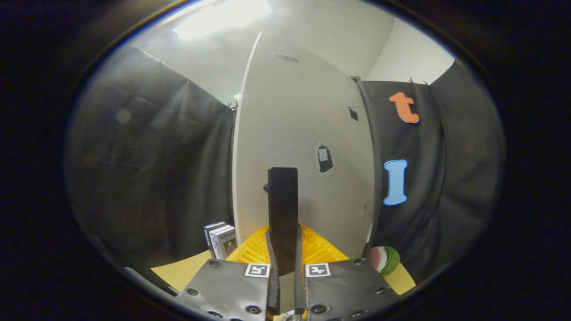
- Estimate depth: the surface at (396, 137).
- 28 inches
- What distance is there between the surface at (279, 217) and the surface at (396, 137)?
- 36 inches
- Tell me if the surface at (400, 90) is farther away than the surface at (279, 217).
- yes
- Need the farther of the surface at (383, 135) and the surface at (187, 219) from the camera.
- the surface at (383, 135)
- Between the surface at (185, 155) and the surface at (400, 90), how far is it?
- 58 inches
